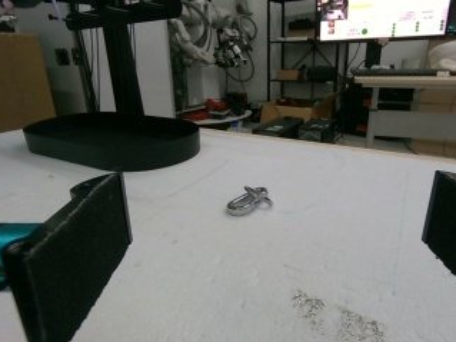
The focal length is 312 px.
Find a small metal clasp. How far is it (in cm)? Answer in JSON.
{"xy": [249, 201], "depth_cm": 28.0}
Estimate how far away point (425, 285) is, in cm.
18.3
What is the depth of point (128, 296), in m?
0.18
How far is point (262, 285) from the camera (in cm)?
18.7
